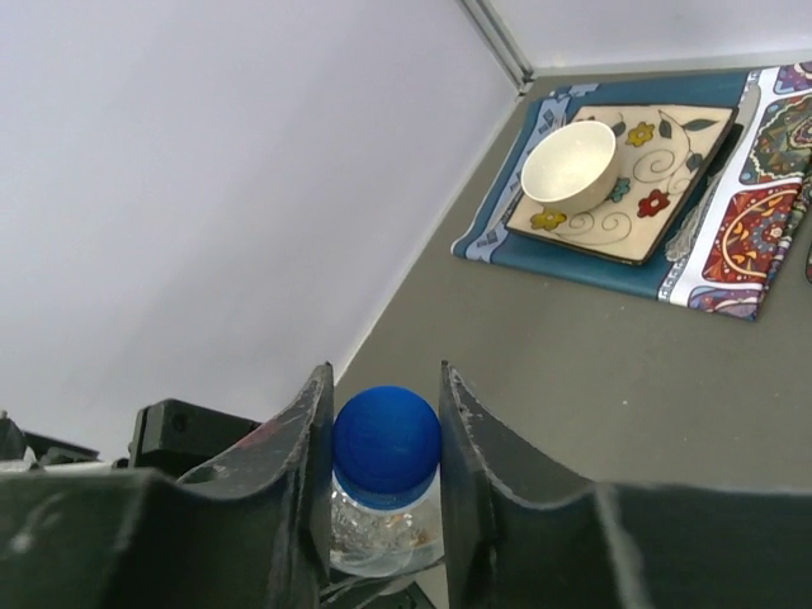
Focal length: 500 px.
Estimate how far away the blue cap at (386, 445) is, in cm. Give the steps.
Physical size: about 3.0 cm
Opposite edges: (386, 386), (386, 508)
Size in the image = 508 - 386 = 122 px
Distance = focal length * physical size / size in the image = 500 * 3.0 / 122 = 12.3 cm
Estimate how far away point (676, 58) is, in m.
0.65
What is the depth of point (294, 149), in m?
0.71
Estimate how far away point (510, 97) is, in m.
0.88
